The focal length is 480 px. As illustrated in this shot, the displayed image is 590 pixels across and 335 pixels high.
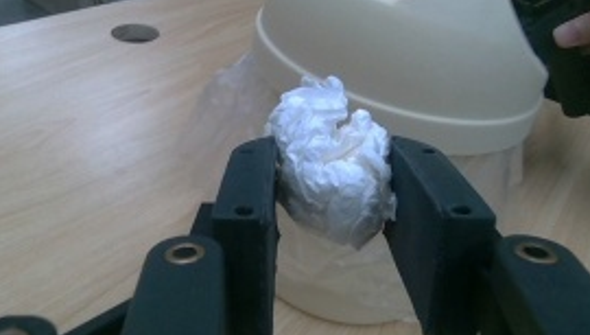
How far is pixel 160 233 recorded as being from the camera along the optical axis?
28.8 cm

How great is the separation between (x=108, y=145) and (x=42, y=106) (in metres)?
0.07

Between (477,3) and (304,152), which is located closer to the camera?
(304,152)

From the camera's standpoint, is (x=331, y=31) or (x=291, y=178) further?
(x=331, y=31)

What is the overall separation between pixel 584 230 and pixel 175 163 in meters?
0.30

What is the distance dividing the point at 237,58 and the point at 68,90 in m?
0.17

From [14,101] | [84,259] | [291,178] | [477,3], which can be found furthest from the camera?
[14,101]

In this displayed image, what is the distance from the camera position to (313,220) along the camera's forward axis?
97 mm

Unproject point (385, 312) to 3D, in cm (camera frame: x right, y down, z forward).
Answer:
(4.5, 7.1, 23.9)

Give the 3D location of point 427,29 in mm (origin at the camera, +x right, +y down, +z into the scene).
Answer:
(45, -47, 160)

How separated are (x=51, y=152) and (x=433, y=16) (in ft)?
0.91

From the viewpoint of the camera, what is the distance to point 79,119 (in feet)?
1.19

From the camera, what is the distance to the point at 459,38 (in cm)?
16.1

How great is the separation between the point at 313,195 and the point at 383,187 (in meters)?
0.01

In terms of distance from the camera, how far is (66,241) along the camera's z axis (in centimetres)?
27.2

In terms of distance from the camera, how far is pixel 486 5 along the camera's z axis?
0.16 meters

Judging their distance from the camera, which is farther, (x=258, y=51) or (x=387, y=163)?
(x=258, y=51)

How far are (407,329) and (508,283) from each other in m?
0.21

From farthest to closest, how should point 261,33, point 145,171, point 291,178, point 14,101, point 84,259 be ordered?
1. point 14,101
2. point 145,171
3. point 84,259
4. point 261,33
5. point 291,178

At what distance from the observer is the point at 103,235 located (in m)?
0.28

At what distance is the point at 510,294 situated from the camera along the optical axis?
6.4 centimetres

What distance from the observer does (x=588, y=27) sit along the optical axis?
310 mm

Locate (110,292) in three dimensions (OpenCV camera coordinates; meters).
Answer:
(-0.098, 0.066, 0.251)
